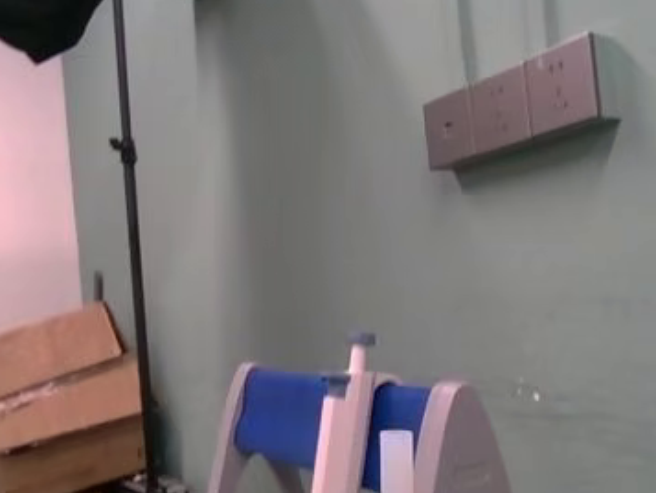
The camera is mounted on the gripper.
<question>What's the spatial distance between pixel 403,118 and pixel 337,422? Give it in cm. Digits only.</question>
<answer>65.4</answer>
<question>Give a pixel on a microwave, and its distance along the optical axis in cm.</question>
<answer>not in this picture</answer>
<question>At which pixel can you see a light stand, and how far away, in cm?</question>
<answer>133,265, 121.8cm</answer>
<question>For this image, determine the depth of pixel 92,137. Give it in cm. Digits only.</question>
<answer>241.2</answer>
